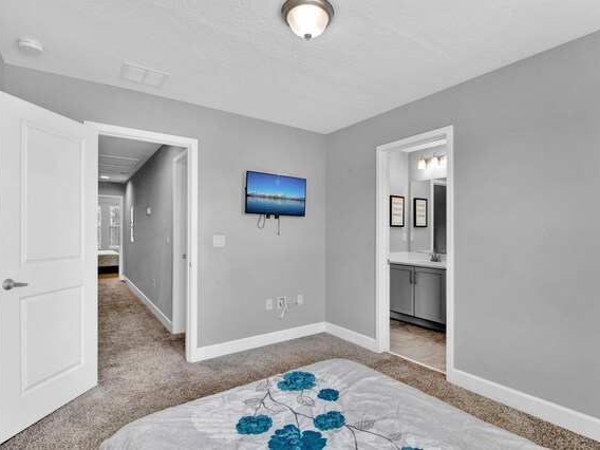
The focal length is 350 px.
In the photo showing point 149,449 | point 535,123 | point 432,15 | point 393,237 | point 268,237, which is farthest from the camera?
point 393,237

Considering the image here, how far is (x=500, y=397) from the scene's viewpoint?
101 inches

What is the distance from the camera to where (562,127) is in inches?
89.7

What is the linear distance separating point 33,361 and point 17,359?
13cm

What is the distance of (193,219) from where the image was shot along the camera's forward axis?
3510mm

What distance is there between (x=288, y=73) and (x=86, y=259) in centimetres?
221

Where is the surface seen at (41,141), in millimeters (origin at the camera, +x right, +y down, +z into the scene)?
(-1786, -582, 2484)

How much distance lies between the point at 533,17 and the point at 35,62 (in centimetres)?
344

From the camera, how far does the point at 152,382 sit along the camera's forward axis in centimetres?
300

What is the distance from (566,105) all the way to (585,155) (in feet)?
1.22

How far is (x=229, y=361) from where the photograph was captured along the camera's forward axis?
11.3 ft

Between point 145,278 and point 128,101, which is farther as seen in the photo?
point 145,278

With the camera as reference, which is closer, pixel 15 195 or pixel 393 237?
pixel 15 195

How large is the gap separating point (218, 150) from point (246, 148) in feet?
1.10

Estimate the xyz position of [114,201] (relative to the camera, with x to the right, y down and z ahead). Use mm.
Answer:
(-5967, -766, 11465)

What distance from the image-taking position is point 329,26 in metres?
2.15

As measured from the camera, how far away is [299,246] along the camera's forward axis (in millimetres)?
4258

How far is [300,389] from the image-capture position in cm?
168

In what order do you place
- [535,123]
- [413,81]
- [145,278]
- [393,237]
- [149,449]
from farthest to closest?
[145,278]
[393,237]
[413,81]
[535,123]
[149,449]

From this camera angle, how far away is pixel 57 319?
2598 millimetres

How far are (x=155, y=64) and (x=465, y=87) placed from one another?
8.19 feet

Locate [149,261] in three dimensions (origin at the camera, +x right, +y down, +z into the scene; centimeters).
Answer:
(-247, 60, 583)

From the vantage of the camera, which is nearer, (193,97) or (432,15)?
(432,15)
